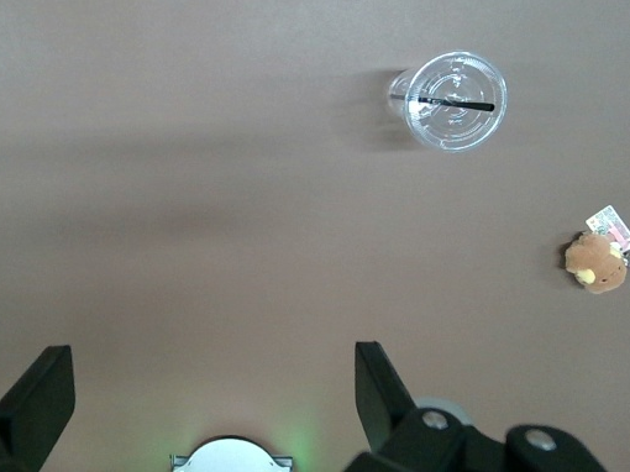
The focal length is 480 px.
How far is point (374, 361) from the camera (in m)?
0.132
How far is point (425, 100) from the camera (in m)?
0.476
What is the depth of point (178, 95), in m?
0.608
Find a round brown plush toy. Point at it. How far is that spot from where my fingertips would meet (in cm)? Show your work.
Where the fingertips would meet: at (214, 351), depth ~ 16.4 cm
Round brown plush toy: at (596, 262), depth ~ 60.7 cm
Ahead = object depth - fingertip depth = 60.7 - 16.4 = 44.3 cm
Right of the fingertips ~ 45.9 cm
Down from the fingertips ~ 4.9 cm
Distance = sqrt(ahead**2 + right**2 + down**2) = sqrt(44.3**2 + 45.9**2 + 4.9**2) = 64.0 cm
